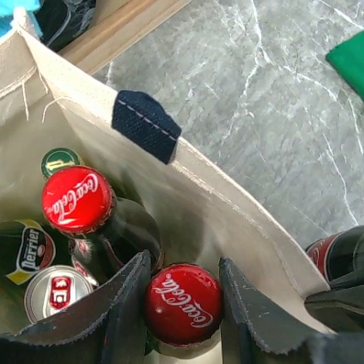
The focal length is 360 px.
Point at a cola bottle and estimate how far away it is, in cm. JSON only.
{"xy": [182, 307], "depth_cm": 11.4}
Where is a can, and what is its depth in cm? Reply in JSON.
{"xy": [56, 291], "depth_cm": 27.2}
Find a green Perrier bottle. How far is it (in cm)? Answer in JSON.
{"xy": [1, 243], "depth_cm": 25.6}
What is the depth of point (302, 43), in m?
0.50
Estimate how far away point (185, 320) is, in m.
0.11
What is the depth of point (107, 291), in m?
0.10
